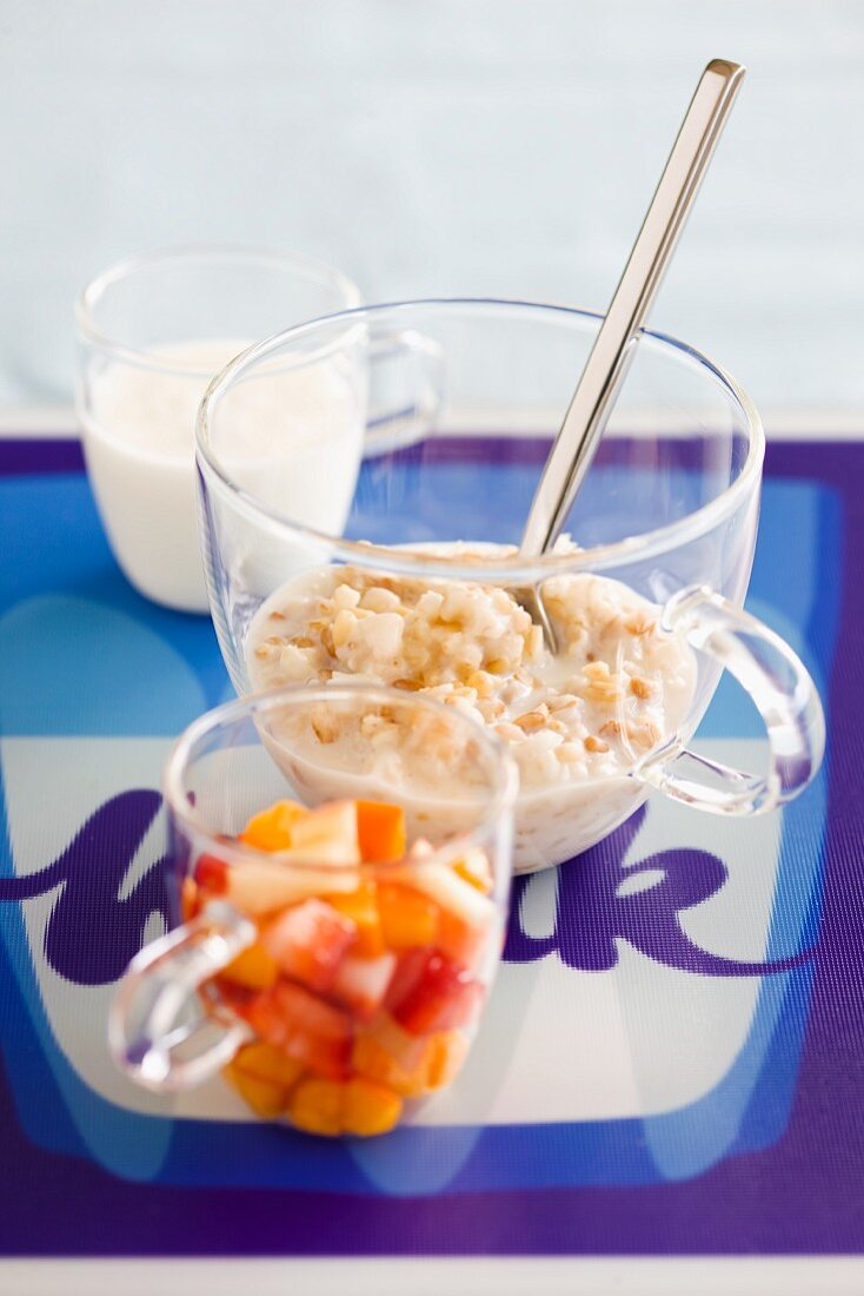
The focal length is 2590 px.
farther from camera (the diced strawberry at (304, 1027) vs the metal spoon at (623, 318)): The metal spoon
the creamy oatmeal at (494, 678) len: 8.8 centimeters
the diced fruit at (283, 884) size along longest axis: 2.3 centimeters
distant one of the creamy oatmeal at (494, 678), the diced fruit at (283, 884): The creamy oatmeal
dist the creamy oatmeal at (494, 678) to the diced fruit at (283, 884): 9.5 centimeters
